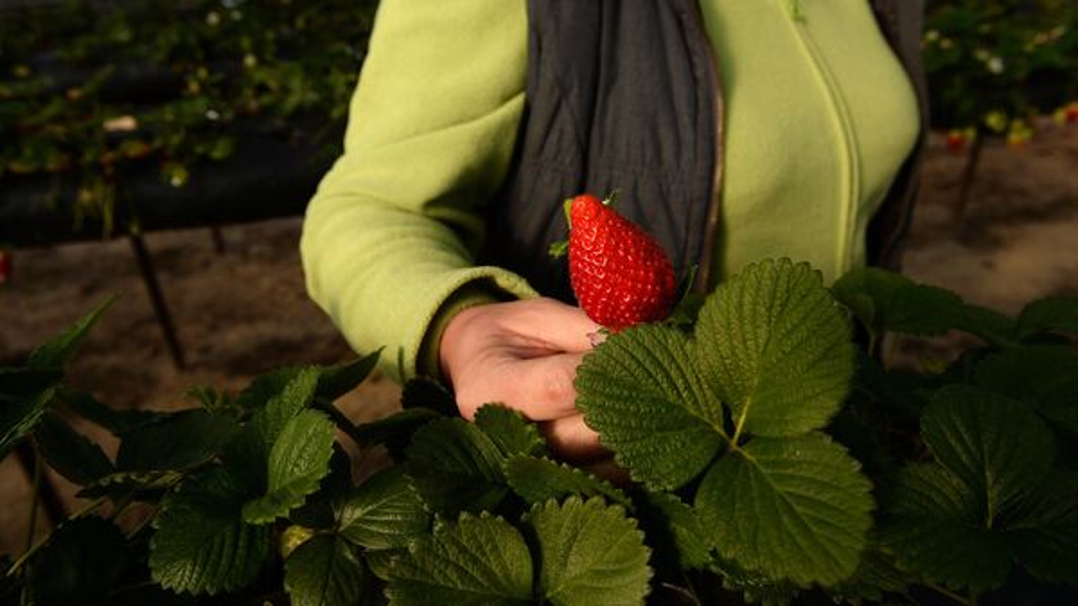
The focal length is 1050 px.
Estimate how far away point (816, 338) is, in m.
0.390
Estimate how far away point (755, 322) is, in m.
0.397
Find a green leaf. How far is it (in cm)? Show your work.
Position in the image: (789, 509)
Edges: (698, 491), (870, 524)
Span in the image = √((870 - 698)² + (524 - 491)²) = 175 px
Physical span ≈ 6.2 cm
Depth = focal length · physical span / span in the image = 1050 · 6.2 / 175 = 37.2 cm
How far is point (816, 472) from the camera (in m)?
0.374
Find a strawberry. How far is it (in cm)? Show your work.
Position in the image: (617, 267)
Edges: (574, 198), (651, 320)
Span in the image = √((651 - 574)² + (320 - 198)²) = 144 px
Physical span ≈ 6.1 cm
Depth = focal length · physical span / span in the image = 1050 · 6.1 / 144 = 44.5 cm
